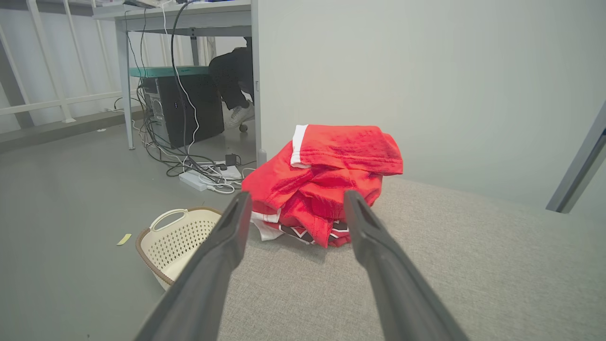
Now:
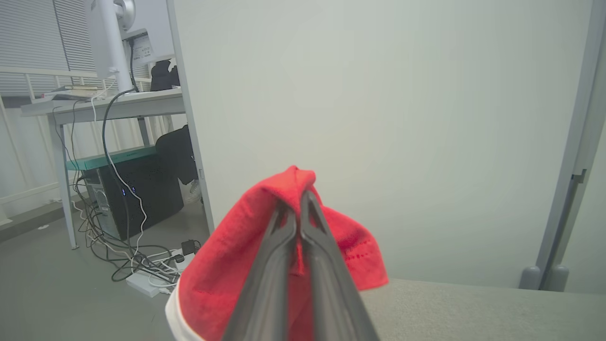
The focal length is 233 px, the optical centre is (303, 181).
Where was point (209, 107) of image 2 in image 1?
[274, 21]
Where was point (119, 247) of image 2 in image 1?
[171, 153]
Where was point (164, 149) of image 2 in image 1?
[215, 70]
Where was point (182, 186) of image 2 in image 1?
[226, 111]
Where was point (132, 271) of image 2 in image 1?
[184, 170]
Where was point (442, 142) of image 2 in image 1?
[489, 79]
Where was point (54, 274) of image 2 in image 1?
[116, 166]
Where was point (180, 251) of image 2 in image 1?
[223, 162]
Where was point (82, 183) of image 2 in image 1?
[140, 91]
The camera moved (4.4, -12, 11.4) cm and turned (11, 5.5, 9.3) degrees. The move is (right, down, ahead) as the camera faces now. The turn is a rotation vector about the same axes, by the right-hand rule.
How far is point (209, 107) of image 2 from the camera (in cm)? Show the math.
Same point in image 1: (274, 21)
Lens distortion: small
Without the rotation = (274, 21) rotated by (-11, -5.5, -9.3) degrees = (235, 85)
Parallax in x = 235 - 209 = 26 px
Pixels from centre = 235 - 303 = -68 px
Depth = (focal length × move right - pixels from centre × move ahead) / parallax = (233 × 4.4 - (-68) × 11.4) / 26 = (1025.2 - (-775.2)) / 26 = 1800.4 / 26 = 69.2 cm
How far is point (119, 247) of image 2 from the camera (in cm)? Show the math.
Same point in image 1: (171, 153)
Lens distortion: small
Without the rotation = (171, 153) rotated by (-11, -5.5, -9.3) degrees = (140, 222)
Parallax in y = 222 - 247 = -25 px
Pixels from centre = 222 - 181 = 41 px
Depth = (focal length × move down - pixels from centre × move ahead) / parallax = (233 × (-12) - 41 × 11.4) / (-25) = (-2796 - 467.4) / (-25) = -3263.4 / (-25) = 130.5 cm
